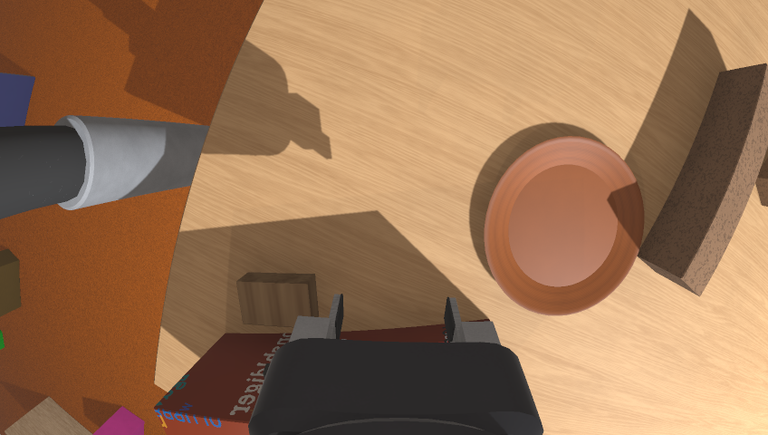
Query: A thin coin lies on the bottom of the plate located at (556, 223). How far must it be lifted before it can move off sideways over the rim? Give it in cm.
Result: approximately 1.0 cm
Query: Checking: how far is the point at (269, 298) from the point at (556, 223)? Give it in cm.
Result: approximately 21.3 cm
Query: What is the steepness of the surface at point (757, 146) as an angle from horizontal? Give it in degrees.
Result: approximately 0 degrees
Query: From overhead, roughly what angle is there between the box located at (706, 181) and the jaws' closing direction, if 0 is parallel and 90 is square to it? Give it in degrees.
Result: approximately 61 degrees
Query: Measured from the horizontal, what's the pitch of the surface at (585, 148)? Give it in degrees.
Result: approximately 29 degrees
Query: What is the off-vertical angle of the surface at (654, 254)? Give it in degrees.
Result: approximately 0 degrees
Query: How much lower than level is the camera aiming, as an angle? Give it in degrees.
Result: approximately 79 degrees
